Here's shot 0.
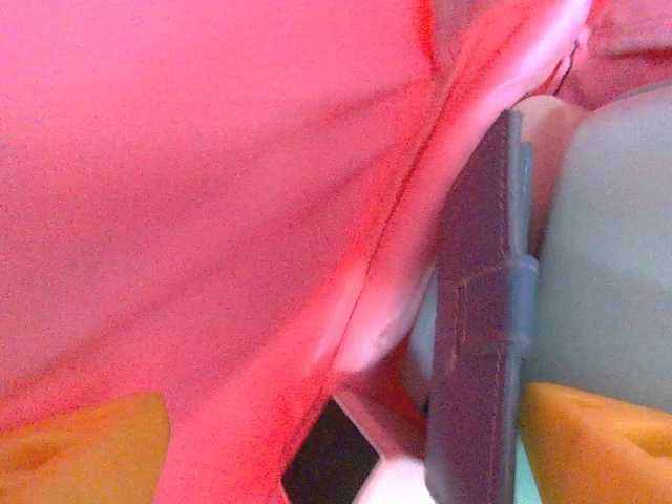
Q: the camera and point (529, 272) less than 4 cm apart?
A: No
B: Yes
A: A
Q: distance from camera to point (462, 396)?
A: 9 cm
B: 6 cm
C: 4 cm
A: A
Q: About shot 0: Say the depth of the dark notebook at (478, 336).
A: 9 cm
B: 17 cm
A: A
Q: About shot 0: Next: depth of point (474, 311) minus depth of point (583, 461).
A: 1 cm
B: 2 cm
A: B
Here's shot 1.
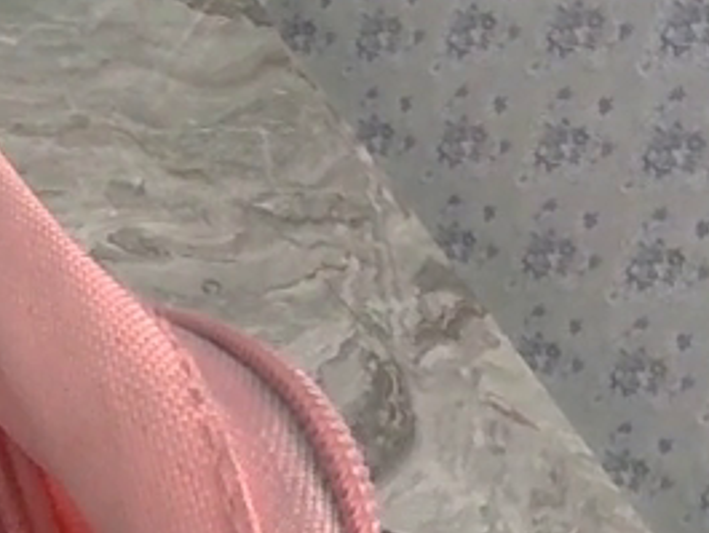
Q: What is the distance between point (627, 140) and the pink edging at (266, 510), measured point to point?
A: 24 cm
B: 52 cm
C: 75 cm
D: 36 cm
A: C
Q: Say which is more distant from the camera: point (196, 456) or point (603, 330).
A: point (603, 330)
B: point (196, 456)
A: A
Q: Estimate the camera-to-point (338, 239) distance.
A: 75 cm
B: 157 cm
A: A
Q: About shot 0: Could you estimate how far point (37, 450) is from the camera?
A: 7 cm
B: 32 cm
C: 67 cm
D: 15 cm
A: A
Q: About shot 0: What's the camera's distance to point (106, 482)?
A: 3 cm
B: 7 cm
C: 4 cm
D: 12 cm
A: B
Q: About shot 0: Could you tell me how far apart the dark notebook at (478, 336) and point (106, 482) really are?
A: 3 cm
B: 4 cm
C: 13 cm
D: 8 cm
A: D
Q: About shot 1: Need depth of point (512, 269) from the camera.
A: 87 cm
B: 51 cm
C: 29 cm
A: A
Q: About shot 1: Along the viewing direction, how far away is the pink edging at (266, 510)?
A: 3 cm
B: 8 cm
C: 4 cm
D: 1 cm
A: B
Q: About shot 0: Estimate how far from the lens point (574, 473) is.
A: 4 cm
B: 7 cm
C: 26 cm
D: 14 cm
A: B
